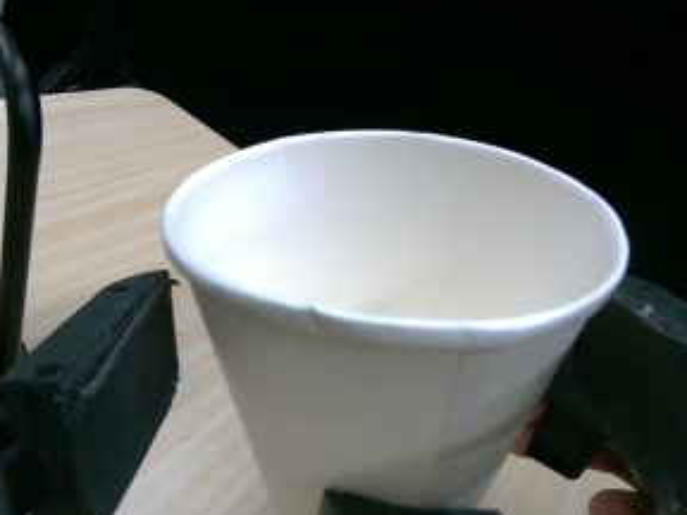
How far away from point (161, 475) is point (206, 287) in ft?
0.461

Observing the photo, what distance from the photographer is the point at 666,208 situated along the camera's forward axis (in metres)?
0.641

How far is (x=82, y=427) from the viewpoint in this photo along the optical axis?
0.064m

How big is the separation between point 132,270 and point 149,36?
72.4cm

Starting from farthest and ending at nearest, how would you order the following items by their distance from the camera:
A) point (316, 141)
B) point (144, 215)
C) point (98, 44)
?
point (98, 44) → point (144, 215) → point (316, 141)

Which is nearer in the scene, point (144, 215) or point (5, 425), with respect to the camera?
point (5, 425)

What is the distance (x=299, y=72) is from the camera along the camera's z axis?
2.477ft

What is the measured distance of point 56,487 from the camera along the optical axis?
0.066m

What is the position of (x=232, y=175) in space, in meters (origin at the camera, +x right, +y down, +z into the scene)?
(-0.023, -0.017, 0.107)

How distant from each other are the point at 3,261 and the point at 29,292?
0.348 ft

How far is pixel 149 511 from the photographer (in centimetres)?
17.3

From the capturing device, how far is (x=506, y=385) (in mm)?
76

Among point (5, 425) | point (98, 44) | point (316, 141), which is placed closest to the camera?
point (5, 425)

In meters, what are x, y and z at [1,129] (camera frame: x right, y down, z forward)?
(-0.201, -0.075, 0.298)

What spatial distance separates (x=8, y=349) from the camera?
0.483 ft

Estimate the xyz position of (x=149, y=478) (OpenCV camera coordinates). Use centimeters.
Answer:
(-6.9, 7.8, 18.1)

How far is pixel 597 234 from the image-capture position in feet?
0.319

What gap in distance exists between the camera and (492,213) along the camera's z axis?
0.389 ft

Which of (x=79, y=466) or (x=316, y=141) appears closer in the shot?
(x=79, y=466)

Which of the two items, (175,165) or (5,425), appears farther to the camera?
(175,165)

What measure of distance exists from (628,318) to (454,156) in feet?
0.179

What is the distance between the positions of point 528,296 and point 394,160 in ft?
0.142

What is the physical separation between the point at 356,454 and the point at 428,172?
67mm
